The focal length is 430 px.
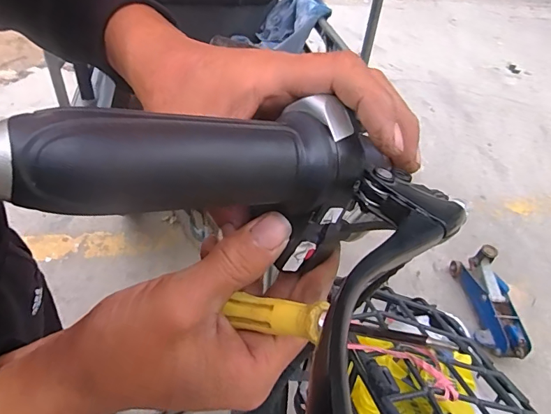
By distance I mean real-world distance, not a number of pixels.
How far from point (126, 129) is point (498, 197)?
207.0cm

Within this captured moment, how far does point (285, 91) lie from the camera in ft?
0.65

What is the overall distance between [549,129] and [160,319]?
9.226 ft

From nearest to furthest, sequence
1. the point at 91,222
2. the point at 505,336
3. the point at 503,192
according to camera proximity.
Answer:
the point at 505,336, the point at 91,222, the point at 503,192

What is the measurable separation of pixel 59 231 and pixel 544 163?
2.25 m

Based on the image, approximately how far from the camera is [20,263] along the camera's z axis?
55.0 centimetres

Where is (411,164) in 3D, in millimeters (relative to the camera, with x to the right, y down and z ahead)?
(68, -21, 212)

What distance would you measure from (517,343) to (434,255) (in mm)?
444

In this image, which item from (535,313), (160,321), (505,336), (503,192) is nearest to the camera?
(160,321)

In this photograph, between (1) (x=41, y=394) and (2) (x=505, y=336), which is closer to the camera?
(1) (x=41, y=394)

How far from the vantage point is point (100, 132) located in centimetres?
13.1

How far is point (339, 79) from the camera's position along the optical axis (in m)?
0.18

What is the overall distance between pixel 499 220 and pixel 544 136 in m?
0.88

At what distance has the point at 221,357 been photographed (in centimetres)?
18.6

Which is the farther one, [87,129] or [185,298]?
[185,298]

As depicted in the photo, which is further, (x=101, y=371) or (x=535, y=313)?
(x=535, y=313)

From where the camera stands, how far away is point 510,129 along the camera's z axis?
237.9 centimetres

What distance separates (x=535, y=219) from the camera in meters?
1.83

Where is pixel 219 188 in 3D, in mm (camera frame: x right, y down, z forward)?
(-21, -7, 159)

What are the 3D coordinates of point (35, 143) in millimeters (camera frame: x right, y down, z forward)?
(-69, -18, 123)

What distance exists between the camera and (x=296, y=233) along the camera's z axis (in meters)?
0.20

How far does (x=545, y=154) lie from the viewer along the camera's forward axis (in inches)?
86.34

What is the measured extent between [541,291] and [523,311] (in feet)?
0.39
